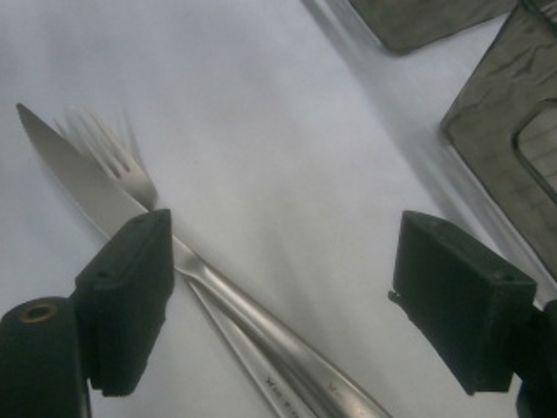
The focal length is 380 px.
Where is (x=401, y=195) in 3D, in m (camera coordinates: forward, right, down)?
(0.189, 0.059, -0.006)

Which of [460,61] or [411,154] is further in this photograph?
[460,61]

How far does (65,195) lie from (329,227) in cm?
13.4

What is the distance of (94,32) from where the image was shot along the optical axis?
23.0cm

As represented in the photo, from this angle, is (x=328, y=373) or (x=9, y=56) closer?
(x=328, y=373)

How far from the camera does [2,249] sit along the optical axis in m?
0.174

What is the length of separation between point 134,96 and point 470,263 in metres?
0.198

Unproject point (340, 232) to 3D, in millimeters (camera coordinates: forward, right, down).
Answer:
(181, 29, 11)

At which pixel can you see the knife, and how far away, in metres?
[100,195], 0.167 metres

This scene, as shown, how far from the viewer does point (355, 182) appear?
19.2 cm

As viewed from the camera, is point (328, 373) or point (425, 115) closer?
point (328, 373)

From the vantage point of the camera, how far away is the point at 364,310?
167 millimetres

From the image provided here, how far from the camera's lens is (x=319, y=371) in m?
0.153

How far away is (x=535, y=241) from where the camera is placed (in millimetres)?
172

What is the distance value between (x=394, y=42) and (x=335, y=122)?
60mm

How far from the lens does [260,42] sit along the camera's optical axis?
8.94 inches

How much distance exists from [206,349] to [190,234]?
0.053 meters

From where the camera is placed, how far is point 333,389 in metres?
0.151
